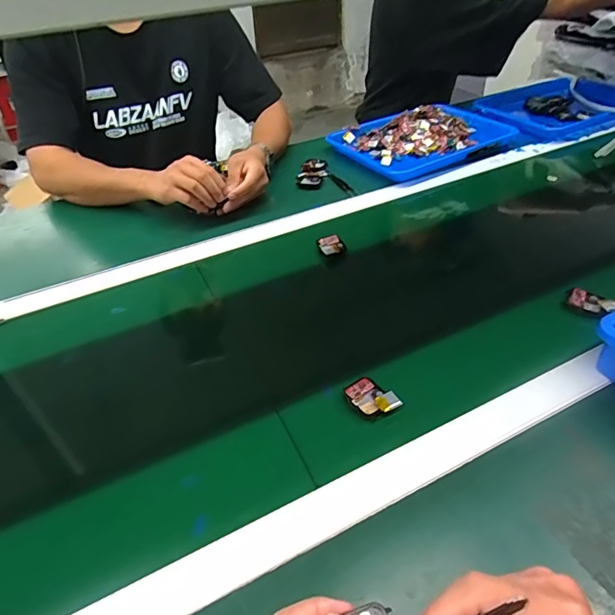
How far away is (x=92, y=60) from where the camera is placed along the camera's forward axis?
32.66 inches

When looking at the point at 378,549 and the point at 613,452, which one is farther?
the point at 613,452

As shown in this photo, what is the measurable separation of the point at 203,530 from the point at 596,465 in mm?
350

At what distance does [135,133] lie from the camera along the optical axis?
92.0 centimetres

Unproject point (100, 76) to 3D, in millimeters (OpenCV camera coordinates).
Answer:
(-384, -428, 847)

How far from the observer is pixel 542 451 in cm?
41.3

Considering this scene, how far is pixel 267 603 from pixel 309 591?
32 mm

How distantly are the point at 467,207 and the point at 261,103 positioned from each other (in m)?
0.618

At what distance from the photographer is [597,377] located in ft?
1.595

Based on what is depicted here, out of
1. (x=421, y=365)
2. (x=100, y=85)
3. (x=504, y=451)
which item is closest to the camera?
(x=504, y=451)

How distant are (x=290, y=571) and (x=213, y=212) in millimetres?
561

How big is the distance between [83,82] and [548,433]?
36.38 inches

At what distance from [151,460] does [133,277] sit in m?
0.561

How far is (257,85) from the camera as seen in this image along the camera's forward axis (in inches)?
37.92

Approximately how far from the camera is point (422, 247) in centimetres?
145.5

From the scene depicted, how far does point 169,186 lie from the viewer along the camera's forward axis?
713 millimetres

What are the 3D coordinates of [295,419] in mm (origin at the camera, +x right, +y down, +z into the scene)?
(-12, 112, 461)

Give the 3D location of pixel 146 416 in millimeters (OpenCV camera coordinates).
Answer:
(-375, 253, 1063)

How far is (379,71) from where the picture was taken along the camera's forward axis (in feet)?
3.819

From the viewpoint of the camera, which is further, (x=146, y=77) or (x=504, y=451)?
(x=146, y=77)

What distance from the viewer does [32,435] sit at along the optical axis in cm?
71.7

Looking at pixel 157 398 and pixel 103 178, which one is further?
pixel 157 398

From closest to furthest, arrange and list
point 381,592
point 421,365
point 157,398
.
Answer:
1. point 381,592
2. point 421,365
3. point 157,398
